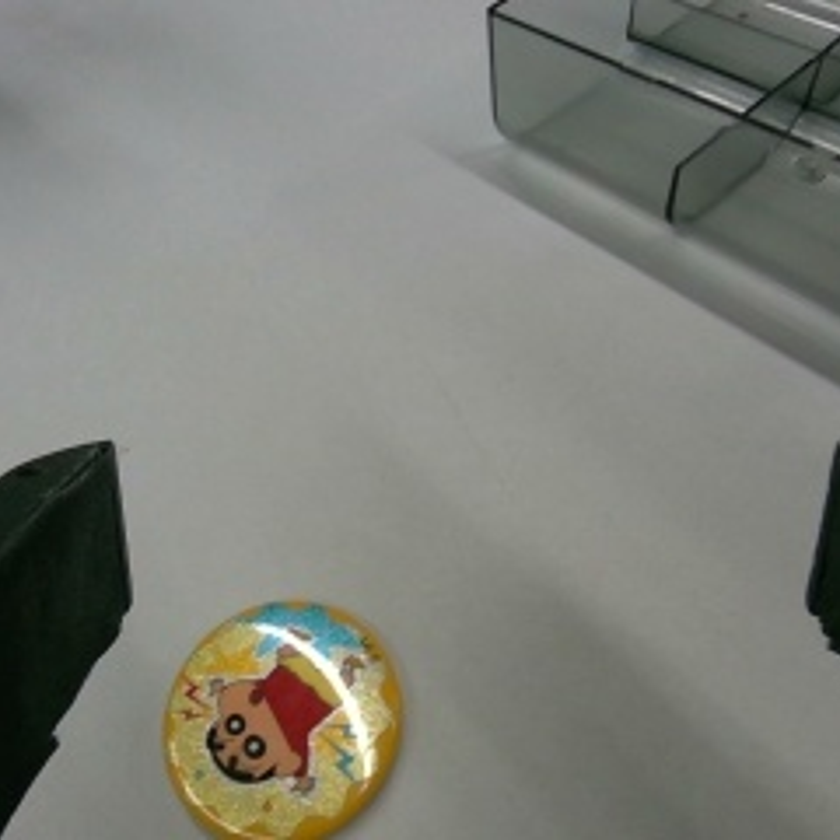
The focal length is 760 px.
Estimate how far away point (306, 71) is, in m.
0.268
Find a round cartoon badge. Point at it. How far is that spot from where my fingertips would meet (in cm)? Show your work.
Where the fingertips would meet: pixel (458, 463), depth ~ 11.2 cm
Round cartoon badge: pixel (281, 705), depth ~ 13.9 cm
Ahead = object depth - fingertip depth = 13.9 - 11.2 = 2.7 cm
Right of the fingertips ~ -3.0 cm
Down from the fingertips ~ 4.6 cm
Total distance = sqrt(ahead**2 + right**2 + down**2) = sqrt(2.7**2 + (-3.0)**2 + 4.6**2) = 6.1 cm
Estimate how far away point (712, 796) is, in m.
0.127
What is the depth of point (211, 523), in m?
0.168
